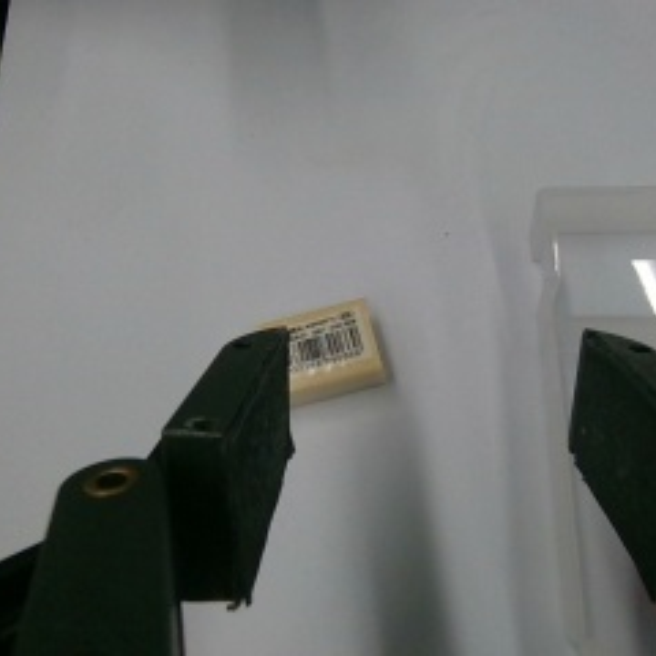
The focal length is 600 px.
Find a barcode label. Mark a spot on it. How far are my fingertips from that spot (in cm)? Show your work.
Where the fingertips would meet: pixel (420, 362), depth: about 11.2 cm
Barcode label: pixel (334, 351), depth: about 16.2 cm
Ahead = object depth - fingertip depth = 16.2 - 11.2 = 5.0 cm
Right of the fingertips: about -1.9 cm
Down from the fingertips: about 0.0 cm
Distance = sqrt(ahead^2 + right^2 + down^2) = sqrt(5.0^2 + (-1.9)^2 + 0.0^2) = 5.3 cm
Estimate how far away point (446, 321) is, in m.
0.177
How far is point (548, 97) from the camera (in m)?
0.214
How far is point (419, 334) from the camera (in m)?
0.176
